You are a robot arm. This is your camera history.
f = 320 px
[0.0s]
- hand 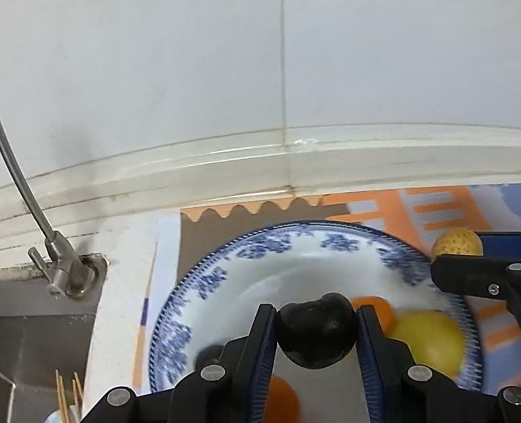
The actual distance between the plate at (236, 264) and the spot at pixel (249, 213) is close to 6.2 cm.
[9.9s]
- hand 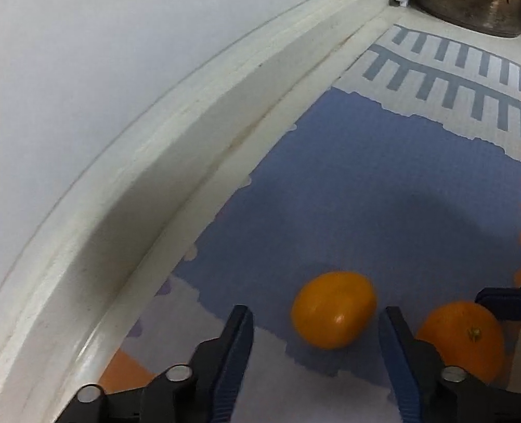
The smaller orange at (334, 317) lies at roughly 11.9 cm from the camera.
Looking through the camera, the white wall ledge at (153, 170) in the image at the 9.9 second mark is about 17.2 cm away.
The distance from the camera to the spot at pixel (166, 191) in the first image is 31.3 cm.
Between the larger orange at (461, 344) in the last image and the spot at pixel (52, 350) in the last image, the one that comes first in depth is the larger orange at (461, 344) in the last image.
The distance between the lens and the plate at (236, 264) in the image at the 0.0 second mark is 24.3 cm.
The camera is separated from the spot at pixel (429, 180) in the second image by 18.0 cm.
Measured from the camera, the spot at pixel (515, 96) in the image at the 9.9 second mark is 22.1 cm away.
